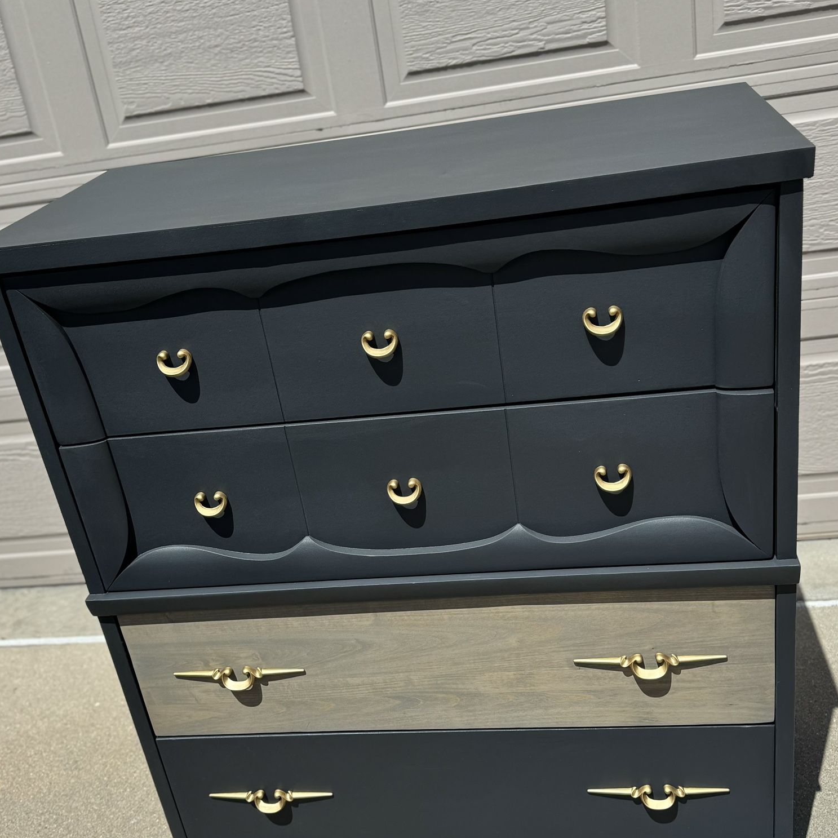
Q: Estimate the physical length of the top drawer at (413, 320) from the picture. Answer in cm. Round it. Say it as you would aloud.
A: ninety-two centimetres
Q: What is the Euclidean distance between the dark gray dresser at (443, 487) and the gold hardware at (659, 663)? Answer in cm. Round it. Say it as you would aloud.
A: thirty-seven centimetres
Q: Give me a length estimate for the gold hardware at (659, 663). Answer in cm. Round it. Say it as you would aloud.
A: twenty centimetres
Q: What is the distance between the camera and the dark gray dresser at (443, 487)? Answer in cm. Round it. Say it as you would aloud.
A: one hundred eighty-three centimetres
